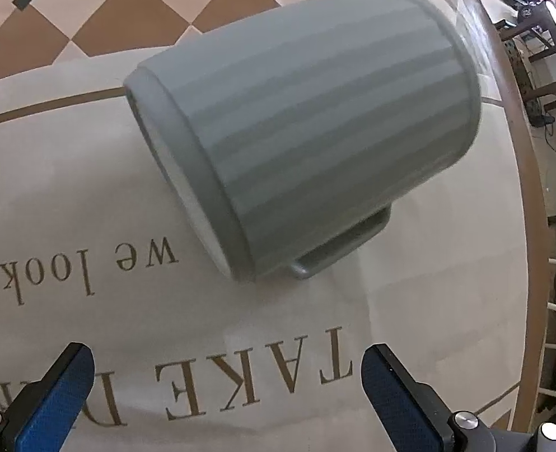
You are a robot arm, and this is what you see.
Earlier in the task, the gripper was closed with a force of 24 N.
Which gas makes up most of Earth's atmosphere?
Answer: Nitrogen
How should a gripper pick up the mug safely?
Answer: Grip it gently but firmly around its body so it doesn't roll away or slip.
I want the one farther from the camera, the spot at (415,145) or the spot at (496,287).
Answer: the spot at (496,287)
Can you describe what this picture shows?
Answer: A grey ribbed mug lies on its side on a pale surface printed with brown lettering, with two gripper fingers at the bottom of the view.
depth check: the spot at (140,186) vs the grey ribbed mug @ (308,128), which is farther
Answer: The spot at (140,186), by depth.
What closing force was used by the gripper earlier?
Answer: 24 N
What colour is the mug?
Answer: Grey
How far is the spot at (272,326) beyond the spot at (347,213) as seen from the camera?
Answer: That's about 0.059 metres.
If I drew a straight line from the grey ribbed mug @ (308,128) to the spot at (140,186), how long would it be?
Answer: I'd say 0.091 metres.
